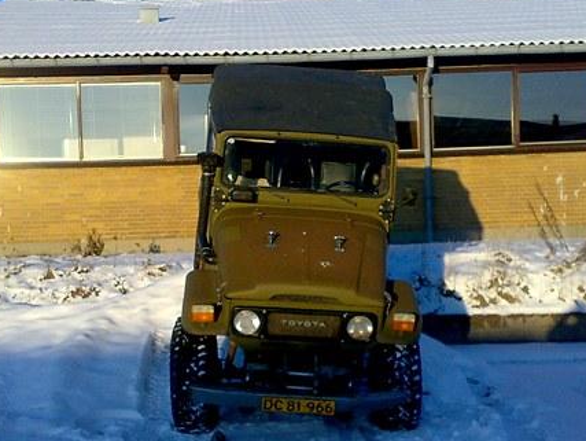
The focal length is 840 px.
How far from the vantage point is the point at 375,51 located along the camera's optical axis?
47.2ft

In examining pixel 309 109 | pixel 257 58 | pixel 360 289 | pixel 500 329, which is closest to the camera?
pixel 360 289

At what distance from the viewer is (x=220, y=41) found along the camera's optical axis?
15392mm

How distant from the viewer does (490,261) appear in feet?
39.9

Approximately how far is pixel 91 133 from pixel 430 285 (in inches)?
271

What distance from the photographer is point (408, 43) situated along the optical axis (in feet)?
48.1

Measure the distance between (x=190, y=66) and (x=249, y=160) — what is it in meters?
8.07

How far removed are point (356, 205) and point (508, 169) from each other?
8877 millimetres

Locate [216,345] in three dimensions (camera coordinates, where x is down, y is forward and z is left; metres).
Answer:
(0.98, 6.56, 0.61)

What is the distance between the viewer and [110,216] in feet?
48.6

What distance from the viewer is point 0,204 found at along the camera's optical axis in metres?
14.7

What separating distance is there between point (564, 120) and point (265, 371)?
10881 millimetres

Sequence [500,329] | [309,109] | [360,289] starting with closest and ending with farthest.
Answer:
[360,289] < [309,109] < [500,329]

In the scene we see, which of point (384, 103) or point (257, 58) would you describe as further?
point (257, 58)

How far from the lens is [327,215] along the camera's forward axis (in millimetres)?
6828

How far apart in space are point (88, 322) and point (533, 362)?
509 centimetres

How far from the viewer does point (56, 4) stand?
20199 millimetres

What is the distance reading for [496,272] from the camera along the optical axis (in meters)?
11.7

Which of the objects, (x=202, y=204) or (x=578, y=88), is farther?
(x=578, y=88)

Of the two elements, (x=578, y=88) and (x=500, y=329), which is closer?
(x=500, y=329)

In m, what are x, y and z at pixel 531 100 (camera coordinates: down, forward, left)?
(-2.16, 15.38, -4.32)

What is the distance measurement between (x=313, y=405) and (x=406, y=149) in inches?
386

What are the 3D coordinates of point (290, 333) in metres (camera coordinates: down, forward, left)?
(0.81, 6.02, 0.02)
